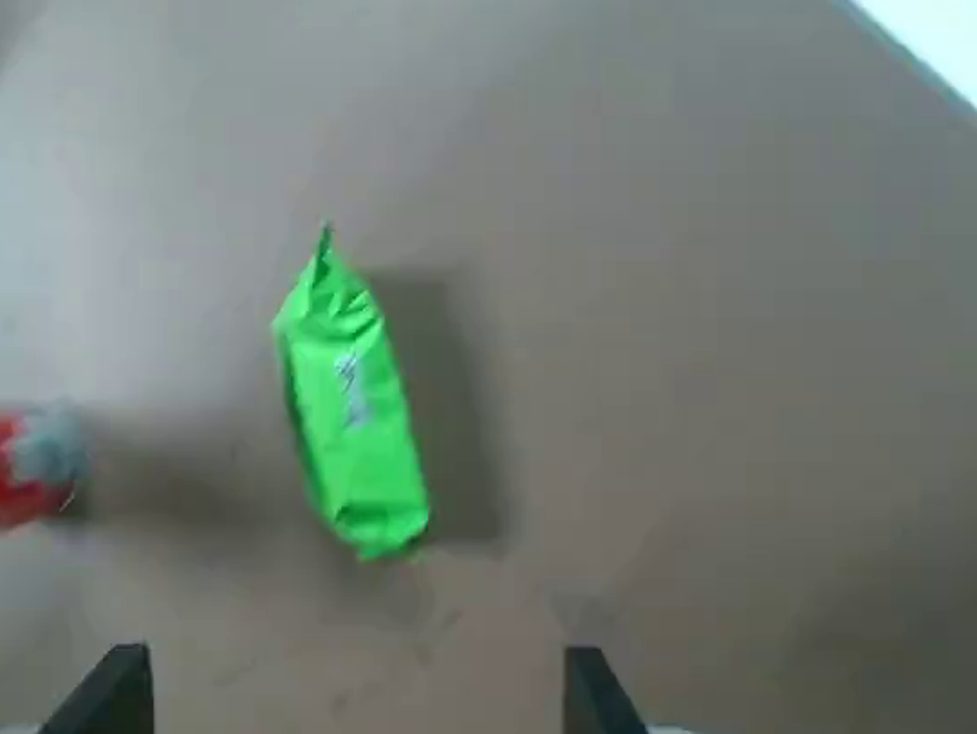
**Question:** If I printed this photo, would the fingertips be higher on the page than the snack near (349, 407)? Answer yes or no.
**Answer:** no

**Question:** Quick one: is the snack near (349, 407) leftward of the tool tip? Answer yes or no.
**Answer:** yes

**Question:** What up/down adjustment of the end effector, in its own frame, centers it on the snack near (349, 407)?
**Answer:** up 4.4 centimeters

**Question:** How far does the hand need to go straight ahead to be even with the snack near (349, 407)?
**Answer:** about 9.6 centimeters

